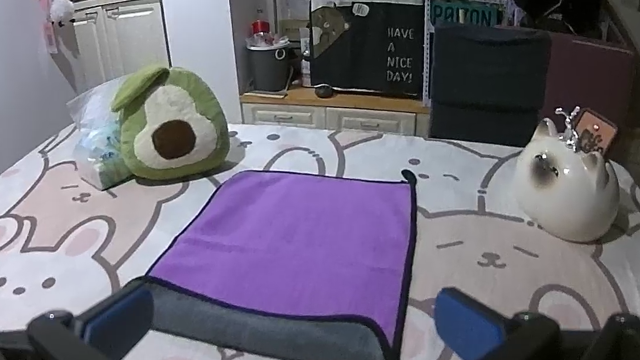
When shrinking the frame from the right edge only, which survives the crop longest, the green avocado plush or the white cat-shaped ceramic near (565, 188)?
The green avocado plush.
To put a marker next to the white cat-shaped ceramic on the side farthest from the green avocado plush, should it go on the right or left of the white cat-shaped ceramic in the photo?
Right.
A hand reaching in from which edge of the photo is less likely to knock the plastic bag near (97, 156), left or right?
Right.
